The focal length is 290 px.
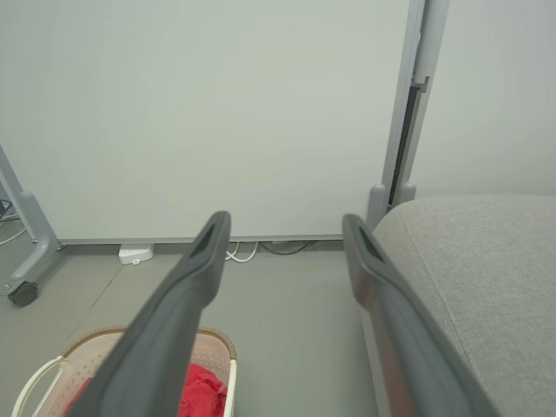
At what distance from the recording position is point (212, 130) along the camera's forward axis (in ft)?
2.170

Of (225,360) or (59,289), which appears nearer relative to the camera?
(225,360)

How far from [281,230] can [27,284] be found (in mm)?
684

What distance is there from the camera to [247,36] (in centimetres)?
55.8

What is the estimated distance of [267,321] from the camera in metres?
0.673

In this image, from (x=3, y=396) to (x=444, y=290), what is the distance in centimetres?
81.6

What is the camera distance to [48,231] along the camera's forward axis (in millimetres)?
827

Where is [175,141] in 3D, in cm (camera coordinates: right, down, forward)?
(-24.3, -16.0, 67.8)

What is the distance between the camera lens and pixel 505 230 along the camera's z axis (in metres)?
0.346

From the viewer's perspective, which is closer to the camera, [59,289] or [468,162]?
[468,162]

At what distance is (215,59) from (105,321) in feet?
2.152

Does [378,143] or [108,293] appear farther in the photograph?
[108,293]

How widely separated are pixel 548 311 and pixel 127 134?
78.8 cm

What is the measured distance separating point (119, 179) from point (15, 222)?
703mm

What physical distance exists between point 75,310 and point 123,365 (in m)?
0.857

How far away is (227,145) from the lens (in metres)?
0.679

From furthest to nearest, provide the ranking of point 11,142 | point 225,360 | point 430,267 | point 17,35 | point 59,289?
point 59,289 → point 11,142 → point 17,35 → point 225,360 → point 430,267

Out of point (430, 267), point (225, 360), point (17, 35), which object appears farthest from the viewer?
point (17, 35)

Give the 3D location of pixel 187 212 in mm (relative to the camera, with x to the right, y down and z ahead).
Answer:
(-247, 10, 785)

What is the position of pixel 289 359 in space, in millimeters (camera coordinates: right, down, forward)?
(24, 317, 589)

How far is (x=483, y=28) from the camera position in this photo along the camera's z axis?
525mm

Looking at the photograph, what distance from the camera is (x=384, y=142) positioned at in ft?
2.178

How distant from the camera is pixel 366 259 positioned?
0.080 metres
